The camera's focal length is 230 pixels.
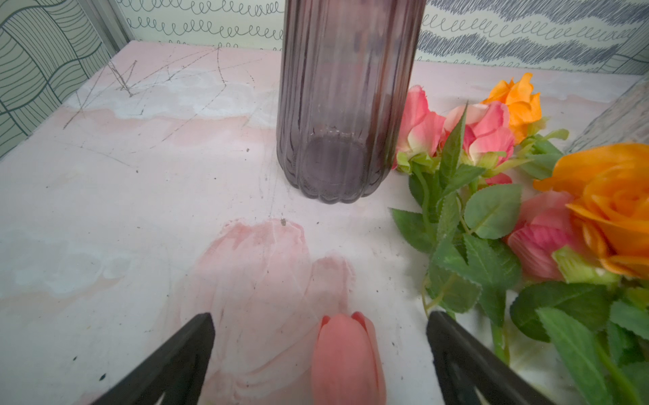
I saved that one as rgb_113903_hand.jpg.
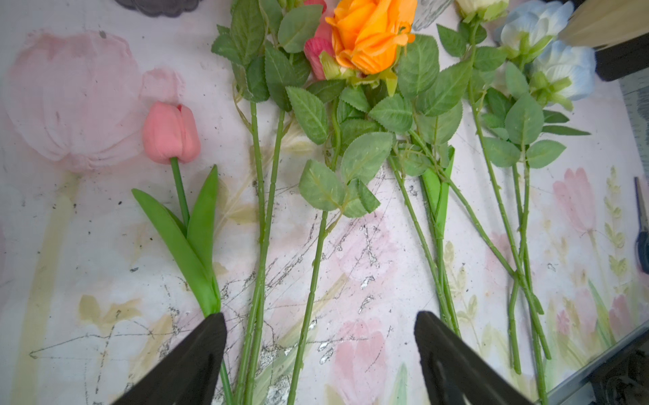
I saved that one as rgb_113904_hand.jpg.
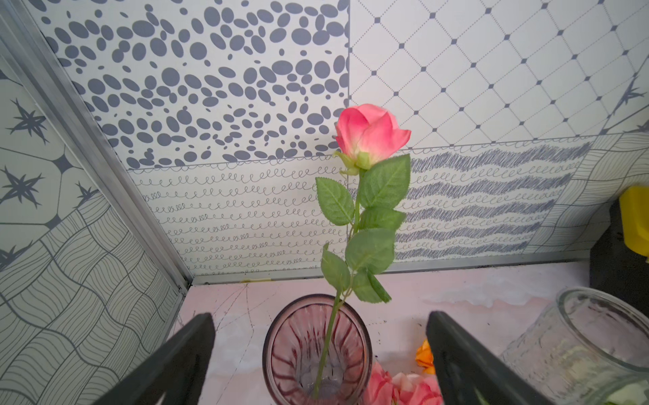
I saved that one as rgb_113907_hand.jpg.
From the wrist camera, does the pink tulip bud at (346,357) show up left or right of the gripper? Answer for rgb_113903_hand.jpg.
Confirmed: right.
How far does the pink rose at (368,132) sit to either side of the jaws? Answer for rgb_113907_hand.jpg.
Probably 4.3 cm to the right.
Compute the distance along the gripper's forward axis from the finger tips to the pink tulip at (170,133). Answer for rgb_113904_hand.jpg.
10.1 cm or so.
